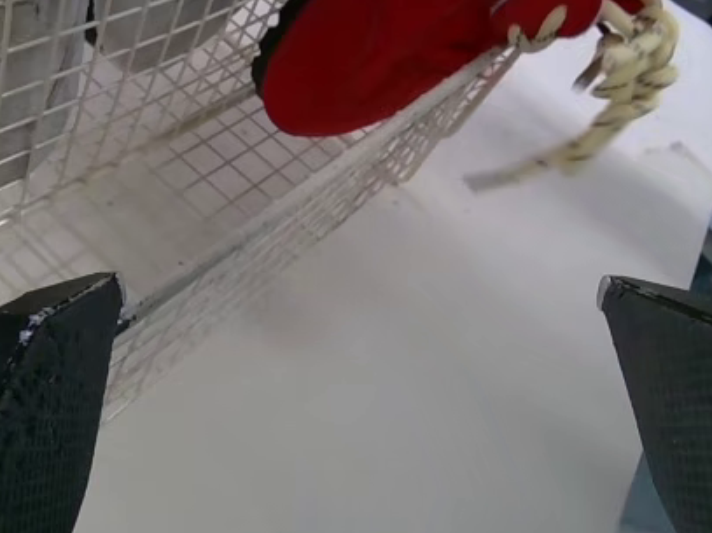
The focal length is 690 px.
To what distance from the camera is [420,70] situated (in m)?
0.209

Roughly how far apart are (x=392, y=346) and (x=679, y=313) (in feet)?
0.617

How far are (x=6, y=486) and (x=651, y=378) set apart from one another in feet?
0.252

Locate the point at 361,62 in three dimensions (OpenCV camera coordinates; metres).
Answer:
(0.001, -0.062, 0.209)

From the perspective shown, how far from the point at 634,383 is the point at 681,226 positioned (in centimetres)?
37.7

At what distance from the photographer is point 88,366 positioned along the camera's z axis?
8.4 centimetres

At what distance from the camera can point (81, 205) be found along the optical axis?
24.0cm

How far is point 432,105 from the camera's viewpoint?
184 millimetres

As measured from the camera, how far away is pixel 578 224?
379mm

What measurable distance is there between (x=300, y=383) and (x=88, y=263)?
0.274ft

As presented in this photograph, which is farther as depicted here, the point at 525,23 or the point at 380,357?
the point at 380,357

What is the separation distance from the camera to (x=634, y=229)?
15.92 inches

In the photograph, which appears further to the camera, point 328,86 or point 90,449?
point 328,86

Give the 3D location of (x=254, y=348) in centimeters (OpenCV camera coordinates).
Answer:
(-3.6, 2.8, 24.0)

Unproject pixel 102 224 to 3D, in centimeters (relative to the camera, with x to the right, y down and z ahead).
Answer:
(-9.1, -1.5, 24.0)

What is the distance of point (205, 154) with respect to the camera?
28.1cm

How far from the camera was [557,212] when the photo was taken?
376 millimetres

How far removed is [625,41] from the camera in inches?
7.52

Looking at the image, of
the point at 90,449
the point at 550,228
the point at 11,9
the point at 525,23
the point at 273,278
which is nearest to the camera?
the point at 90,449

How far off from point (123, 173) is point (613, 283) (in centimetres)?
20.3

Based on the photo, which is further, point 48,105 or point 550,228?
point 550,228

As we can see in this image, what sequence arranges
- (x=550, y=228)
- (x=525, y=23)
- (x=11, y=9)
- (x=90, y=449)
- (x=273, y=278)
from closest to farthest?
(x=90, y=449) → (x=11, y=9) → (x=525, y=23) → (x=273, y=278) → (x=550, y=228)

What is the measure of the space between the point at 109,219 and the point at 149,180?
0.026m
